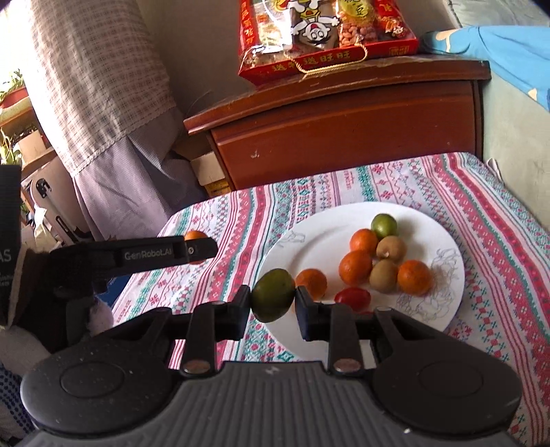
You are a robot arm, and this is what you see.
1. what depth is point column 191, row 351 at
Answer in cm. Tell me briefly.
Roughly 6.3 centimetres from the viewpoint.
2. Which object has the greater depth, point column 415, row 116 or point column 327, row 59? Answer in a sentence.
Point column 327, row 59 is farther.
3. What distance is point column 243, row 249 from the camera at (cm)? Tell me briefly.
Depth: 33.5 centimetres.
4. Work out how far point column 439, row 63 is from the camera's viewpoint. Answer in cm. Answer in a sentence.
The camera is 23.3 centimetres from point column 439, row 63.
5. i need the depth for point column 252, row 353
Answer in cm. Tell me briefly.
Depth: 21.2 centimetres.
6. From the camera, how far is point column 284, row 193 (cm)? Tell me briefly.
Roughly 39.6 centimetres from the viewpoint.
